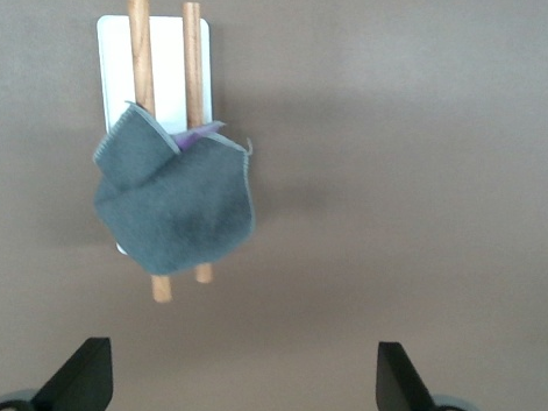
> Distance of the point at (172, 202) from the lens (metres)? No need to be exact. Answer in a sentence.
The point at (172, 202) has a depth from the camera of 0.35 metres.
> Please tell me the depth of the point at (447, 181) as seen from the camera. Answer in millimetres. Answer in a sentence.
The point at (447, 181) has a depth from the camera of 584 millimetres.
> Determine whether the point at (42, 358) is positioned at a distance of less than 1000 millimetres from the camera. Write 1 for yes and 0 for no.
1
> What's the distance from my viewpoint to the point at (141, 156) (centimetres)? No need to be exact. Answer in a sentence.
The point at (141, 156) lies at roughly 34 centimetres from the camera.
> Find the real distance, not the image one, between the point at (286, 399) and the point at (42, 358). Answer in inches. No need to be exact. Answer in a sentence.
The 3D distance between the point at (286, 399) and the point at (42, 358) comes to 12 inches.
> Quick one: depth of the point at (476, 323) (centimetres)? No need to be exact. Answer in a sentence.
The point at (476, 323) is at a depth of 66 centimetres.
